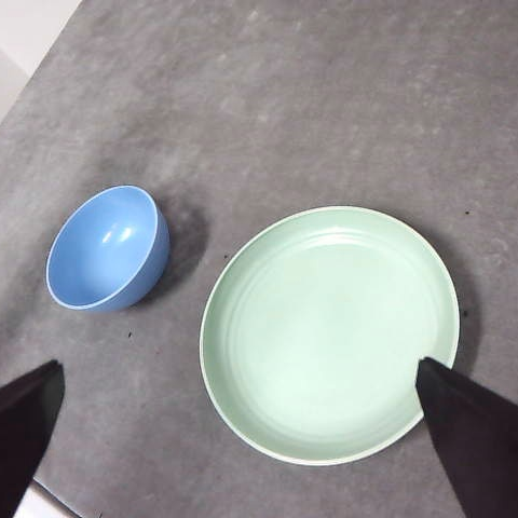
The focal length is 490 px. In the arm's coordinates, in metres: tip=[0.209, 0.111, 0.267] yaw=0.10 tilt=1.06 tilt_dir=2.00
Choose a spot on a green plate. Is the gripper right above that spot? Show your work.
Green plate: at (329, 329)
Where the gripper would land: (435, 504)
Offset right in the picture ≈ -0.049 m
Offset up in the picture ≈ 0.122 m
Picture right, in the arm's axes = (cos(yaw), sin(yaw)) = (cos(0.10), sin(0.10)) = (0.995, 0.100)
Picture up, in the arm's axes = (-sin(yaw), cos(yaw)) = (-0.100, 0.995)
Move = offset right × picture right + offset up × picture up = -0.049 × (0.995, 0.100) + 0.122 × (-0.100, 0.995) = (-0.061, 0.116) m
Target = tip + move = (0.209, 0.111) + (-0.061, 0.116) = (0.148, 0.227) m
Distance to move = √((-0.061)² + 0.116²) = 0.131 m
Lined up (within 0.02 m)? 0.131 ≥ 0.02, so no
